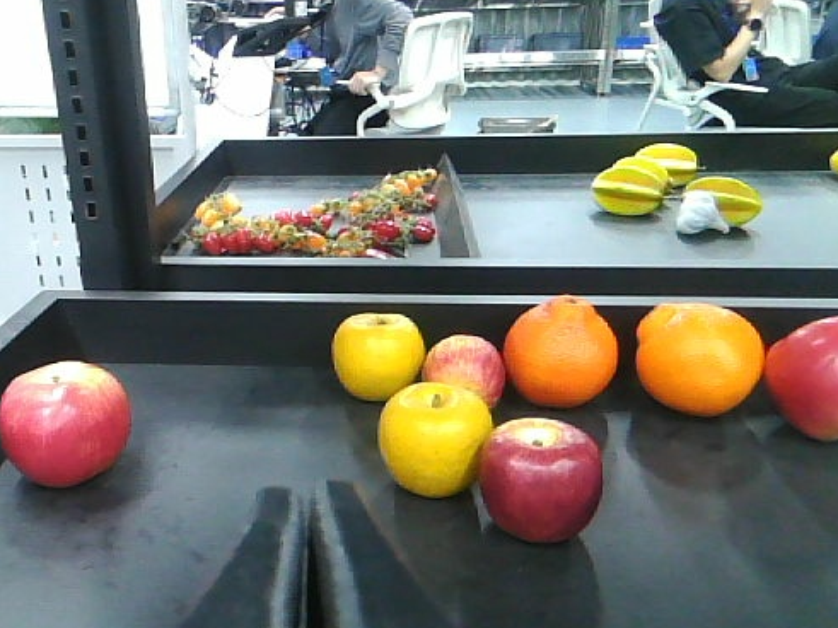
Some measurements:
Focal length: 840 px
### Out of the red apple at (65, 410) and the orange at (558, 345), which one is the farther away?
the orange

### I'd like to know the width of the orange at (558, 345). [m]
0.09 m

